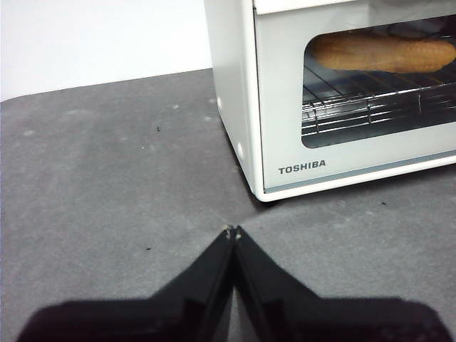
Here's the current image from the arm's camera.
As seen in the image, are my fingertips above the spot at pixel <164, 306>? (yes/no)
yes
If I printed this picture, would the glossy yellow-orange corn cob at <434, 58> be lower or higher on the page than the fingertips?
higher
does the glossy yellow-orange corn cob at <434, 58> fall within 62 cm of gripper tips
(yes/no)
yes
